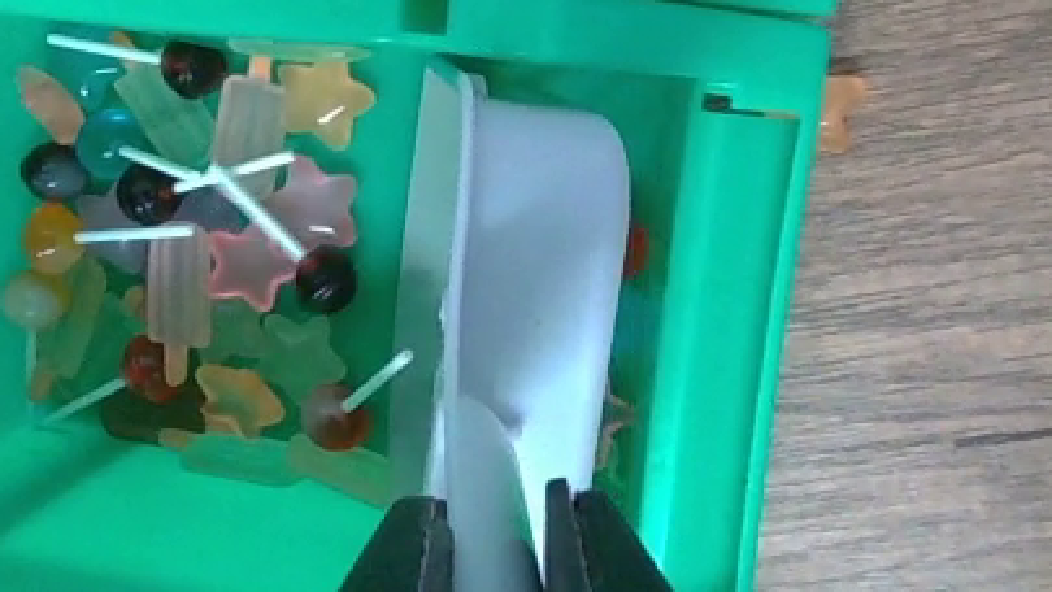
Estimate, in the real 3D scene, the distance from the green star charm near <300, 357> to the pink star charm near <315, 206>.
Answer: About 3.5 cm
